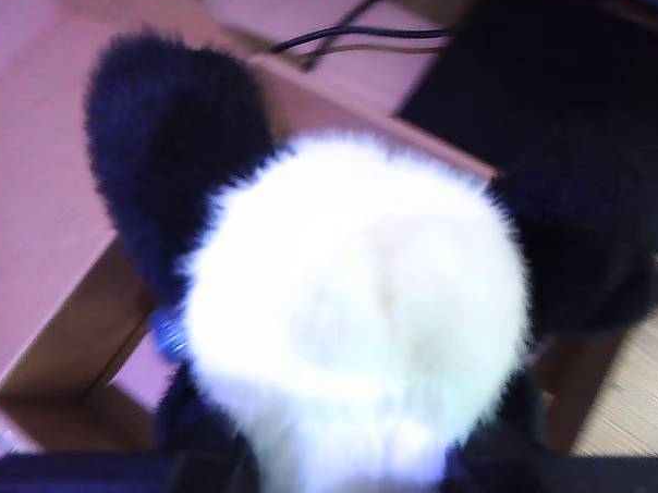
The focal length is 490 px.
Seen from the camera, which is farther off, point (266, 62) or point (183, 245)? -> Point (266, 62).
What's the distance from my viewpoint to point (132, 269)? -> 9.9in.
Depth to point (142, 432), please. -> 10.2in.
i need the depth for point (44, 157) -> 10.4in.
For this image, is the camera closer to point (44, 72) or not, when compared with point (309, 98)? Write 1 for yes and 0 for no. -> 0
